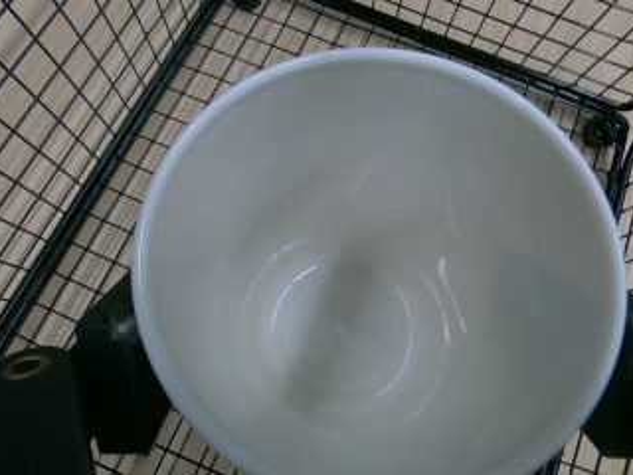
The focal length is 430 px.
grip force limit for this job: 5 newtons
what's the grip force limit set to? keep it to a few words 5 newtons
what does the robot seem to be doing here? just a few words picking up or placing a cup
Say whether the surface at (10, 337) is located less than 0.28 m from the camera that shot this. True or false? True.
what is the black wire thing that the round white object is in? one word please basket
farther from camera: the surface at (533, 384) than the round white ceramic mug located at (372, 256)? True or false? False.
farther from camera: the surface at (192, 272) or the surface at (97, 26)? The surface at (97, 26) is farther.
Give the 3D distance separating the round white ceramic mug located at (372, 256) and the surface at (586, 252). Straight line: 0.053 m.
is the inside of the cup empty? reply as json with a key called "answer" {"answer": "yes"}
